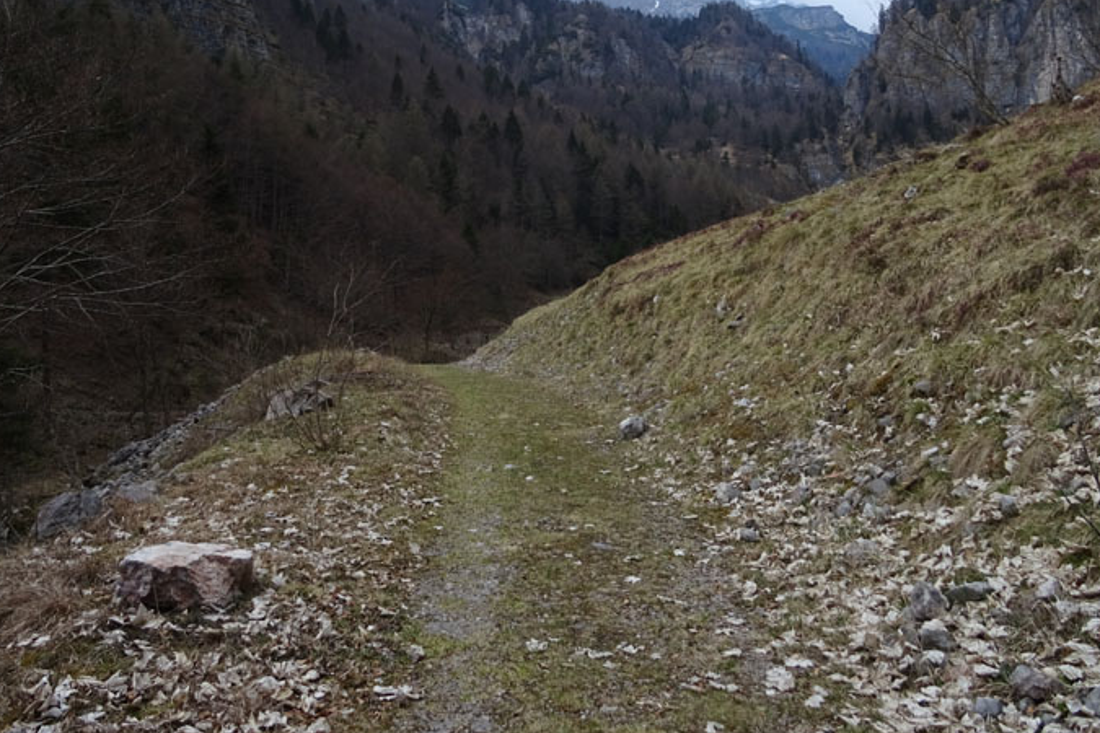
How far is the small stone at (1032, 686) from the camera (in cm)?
535.5
